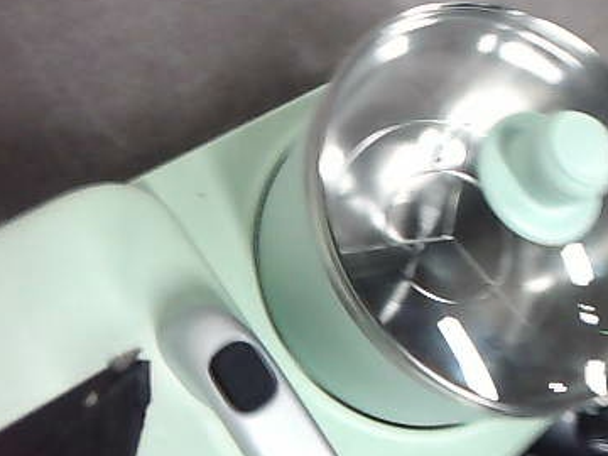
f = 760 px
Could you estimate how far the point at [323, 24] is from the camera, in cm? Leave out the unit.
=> 44.3
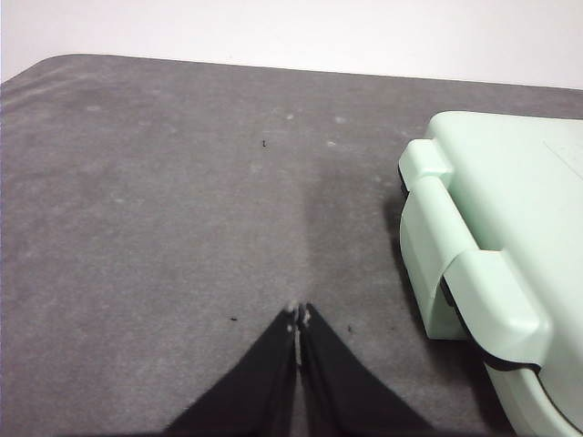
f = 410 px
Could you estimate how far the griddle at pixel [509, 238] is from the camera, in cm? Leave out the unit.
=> 20.6
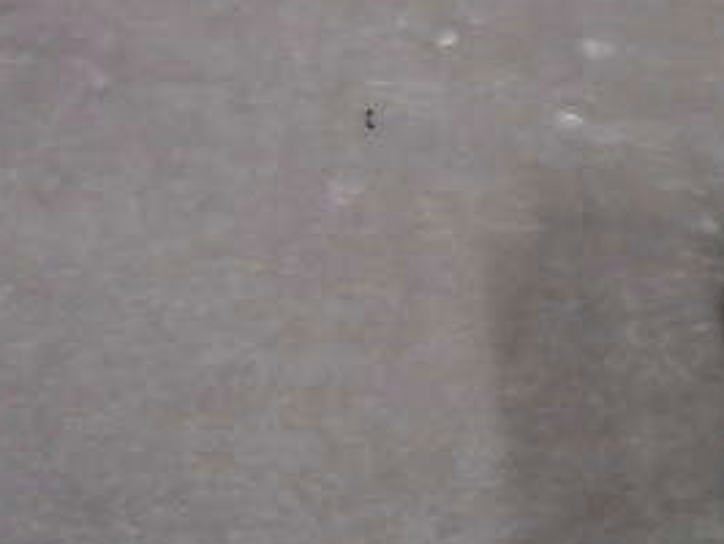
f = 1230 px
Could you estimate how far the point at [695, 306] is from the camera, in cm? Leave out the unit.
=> 36.3
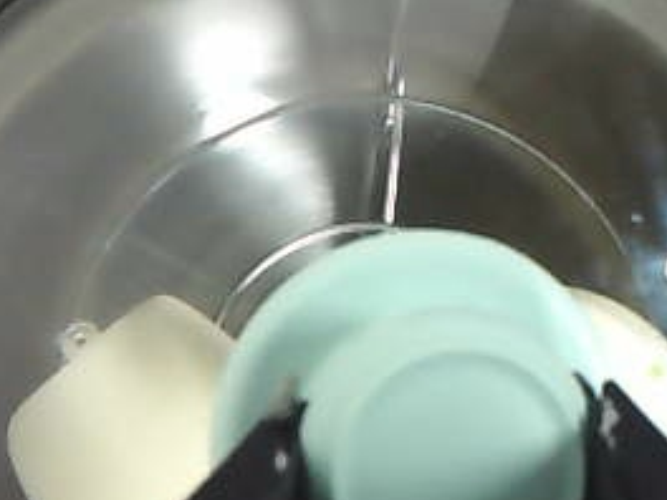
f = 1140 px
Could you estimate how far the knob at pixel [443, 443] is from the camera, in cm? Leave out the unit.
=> 10.8
